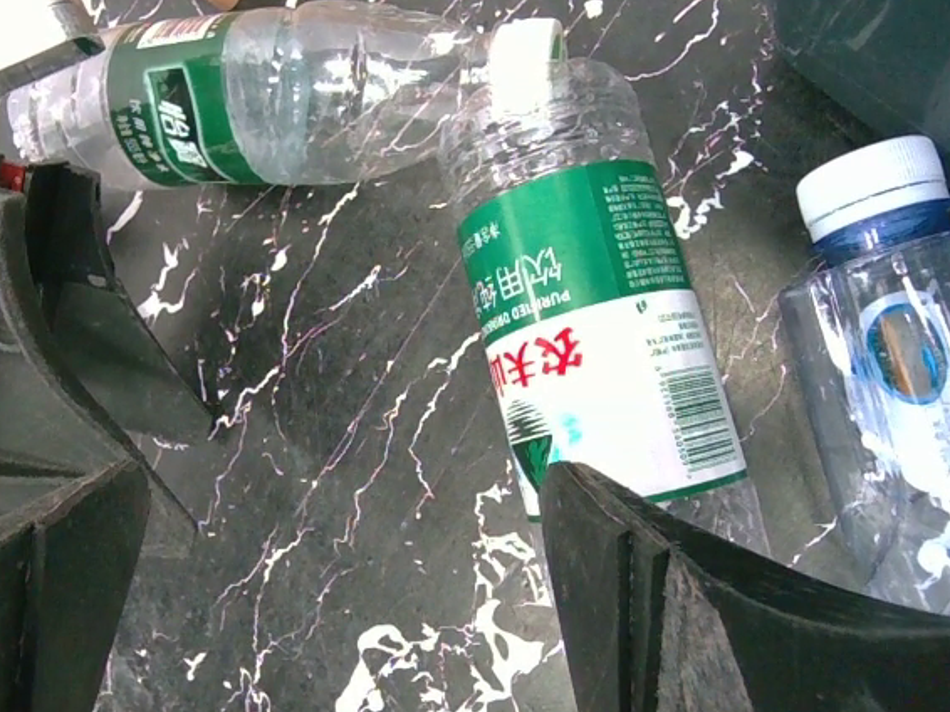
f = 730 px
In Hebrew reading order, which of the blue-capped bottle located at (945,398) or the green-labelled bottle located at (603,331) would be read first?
the blue-capped bottle
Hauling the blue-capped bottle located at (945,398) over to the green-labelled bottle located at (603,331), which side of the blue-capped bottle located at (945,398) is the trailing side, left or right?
right
